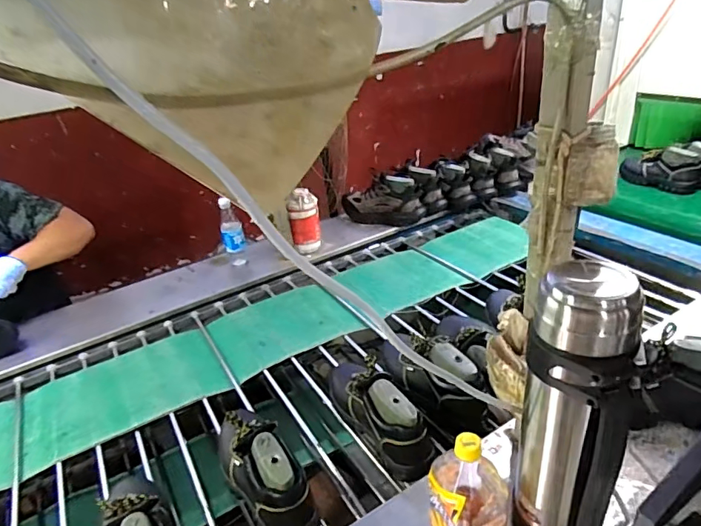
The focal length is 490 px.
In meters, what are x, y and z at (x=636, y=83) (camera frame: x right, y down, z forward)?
(1.143, -0.714, 1.941)

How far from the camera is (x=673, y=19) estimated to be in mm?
1763

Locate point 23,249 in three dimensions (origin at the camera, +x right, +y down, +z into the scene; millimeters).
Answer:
(-821, -32, 1262)

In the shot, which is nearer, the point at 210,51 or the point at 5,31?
the point at 5,31

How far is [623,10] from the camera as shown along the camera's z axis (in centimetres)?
187.5

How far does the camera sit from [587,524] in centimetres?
55.1

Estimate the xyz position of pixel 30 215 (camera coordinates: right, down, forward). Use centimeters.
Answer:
(-85.7, -12.5, 134.8)

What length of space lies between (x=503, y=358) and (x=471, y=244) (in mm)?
839

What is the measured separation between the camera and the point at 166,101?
30.4 centimetres

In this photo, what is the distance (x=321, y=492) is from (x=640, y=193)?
1.449 metres

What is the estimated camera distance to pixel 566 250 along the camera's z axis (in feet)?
1.955

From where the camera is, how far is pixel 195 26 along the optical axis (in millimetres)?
301

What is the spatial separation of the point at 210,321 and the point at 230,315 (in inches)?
2.06

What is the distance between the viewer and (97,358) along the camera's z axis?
116.3 centimetres

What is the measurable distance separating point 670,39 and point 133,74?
2122mm

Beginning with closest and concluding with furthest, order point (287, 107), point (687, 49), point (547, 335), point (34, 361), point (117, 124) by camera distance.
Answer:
point (117, 124)
point (287, 107)
point (547, 335)
point (34, 361)
point (687, 49)

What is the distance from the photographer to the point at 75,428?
3.132 feet

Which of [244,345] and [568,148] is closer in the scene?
[568,148]

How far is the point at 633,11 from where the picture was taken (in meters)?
1.858

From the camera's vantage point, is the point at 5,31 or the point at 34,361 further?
the point at 34,361

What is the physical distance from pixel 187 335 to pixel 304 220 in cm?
46.4

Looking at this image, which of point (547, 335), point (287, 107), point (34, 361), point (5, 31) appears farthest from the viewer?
point (34, 361)

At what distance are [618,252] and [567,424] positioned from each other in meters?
1.073
